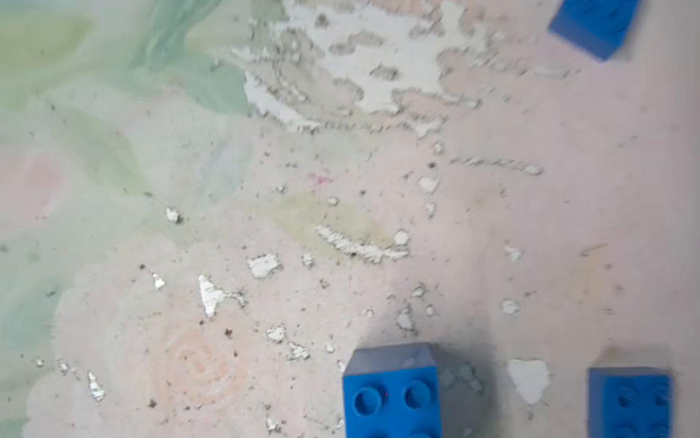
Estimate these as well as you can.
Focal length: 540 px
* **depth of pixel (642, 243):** 9.0 inches.
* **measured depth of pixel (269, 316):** 9.4 inches.
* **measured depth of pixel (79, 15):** 9.9 inches.
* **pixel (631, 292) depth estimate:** 9.0 inches.
